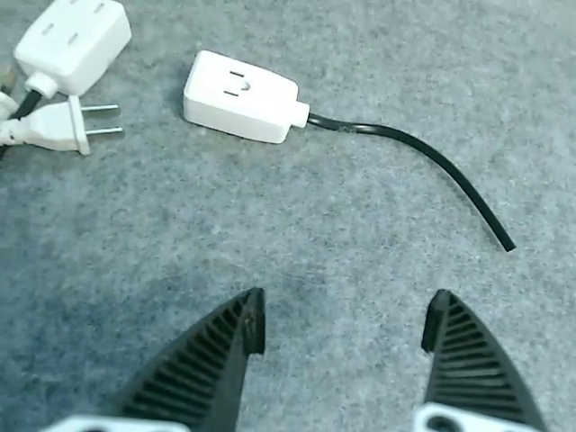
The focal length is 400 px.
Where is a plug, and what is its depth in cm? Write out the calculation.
Position in the image: (232, 96)
Endpoints: (186, 82), (306, 120)
Size in pixels = √((306 − 186)² + (120 − 82)²) = 126 px
True size ≈ 5.9 cm
Depth = focal length × true size / size in pixels = 400 × 5.9 / 126 = 18.7 cm
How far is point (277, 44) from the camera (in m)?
0.24
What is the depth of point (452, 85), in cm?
24.6
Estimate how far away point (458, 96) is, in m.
0.24
